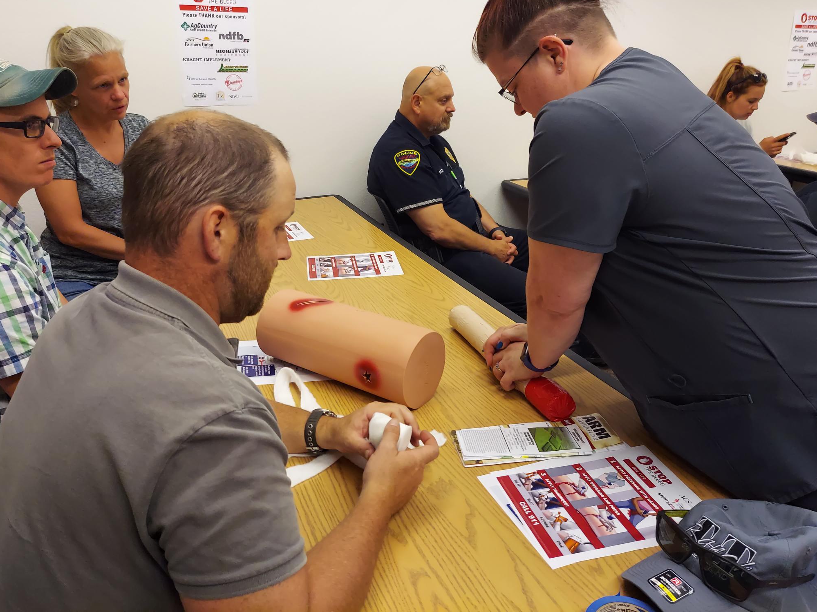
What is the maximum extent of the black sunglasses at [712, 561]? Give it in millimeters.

About 168 millimeters.

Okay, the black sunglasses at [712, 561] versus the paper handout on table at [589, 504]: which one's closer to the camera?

The black sunglasses.

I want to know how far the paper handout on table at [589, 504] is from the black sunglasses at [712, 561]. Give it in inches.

About 7.1 inches.

